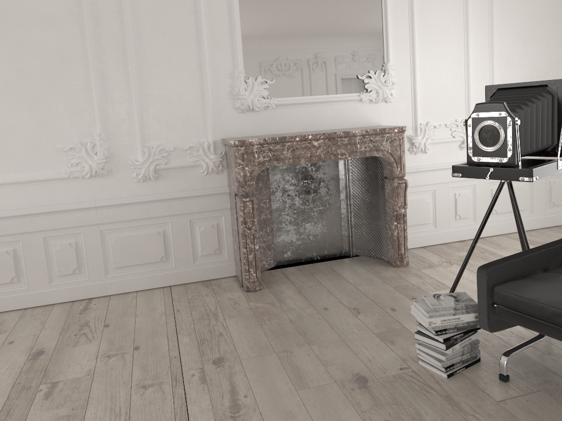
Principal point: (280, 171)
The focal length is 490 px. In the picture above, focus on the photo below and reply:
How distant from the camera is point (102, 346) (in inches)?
125

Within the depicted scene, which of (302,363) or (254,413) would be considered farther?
(302,363)

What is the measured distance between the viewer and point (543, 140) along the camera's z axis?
121 inches

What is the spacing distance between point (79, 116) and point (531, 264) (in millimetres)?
3361

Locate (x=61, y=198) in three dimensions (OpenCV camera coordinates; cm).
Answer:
(-177, 22, 392)

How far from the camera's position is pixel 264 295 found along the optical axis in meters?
3.86

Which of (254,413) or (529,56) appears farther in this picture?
(529,56)

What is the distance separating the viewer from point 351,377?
260 cm

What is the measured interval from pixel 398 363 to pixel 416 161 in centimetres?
243

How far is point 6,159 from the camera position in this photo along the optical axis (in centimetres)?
378

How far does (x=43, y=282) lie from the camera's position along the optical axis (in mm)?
3939

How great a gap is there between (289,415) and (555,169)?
2160 millimetres

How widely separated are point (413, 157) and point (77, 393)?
11.3 ft

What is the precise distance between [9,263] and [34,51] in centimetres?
169

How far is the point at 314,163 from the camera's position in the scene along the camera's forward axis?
4574 mm

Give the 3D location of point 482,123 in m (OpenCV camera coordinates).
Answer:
(1.24, -0.30, 2.99)

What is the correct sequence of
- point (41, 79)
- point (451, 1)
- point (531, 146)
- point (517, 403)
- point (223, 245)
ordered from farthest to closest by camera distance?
point (451, 1), point (223, 245), point (41, 79), point (531, 146), point (517, 403)

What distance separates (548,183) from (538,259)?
2945 mm

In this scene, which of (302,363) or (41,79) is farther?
(41,79)

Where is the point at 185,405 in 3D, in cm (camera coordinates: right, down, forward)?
(-49, 118, 246)

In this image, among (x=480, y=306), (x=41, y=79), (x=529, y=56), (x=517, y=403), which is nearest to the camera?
(x=517, y=403)

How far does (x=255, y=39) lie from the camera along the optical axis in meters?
4.20

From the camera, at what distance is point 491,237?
500cm
